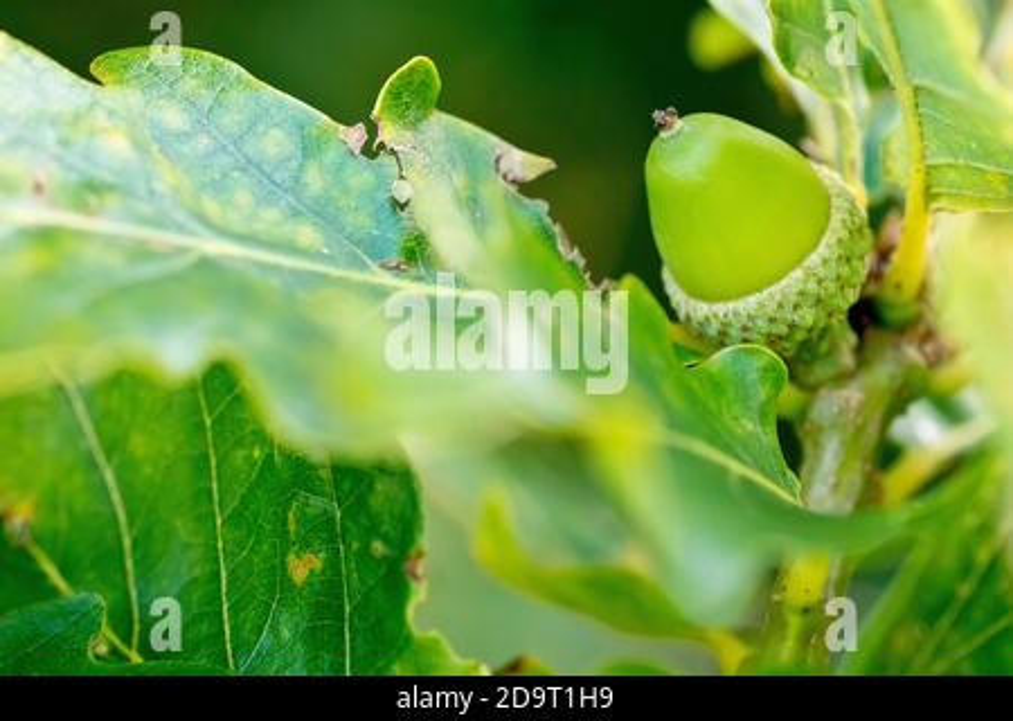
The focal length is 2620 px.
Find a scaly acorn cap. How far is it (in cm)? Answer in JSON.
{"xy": [795, 289], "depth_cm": 19.6}
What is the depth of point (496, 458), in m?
0.146
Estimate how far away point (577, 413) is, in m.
0.141
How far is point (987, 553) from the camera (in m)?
0.173
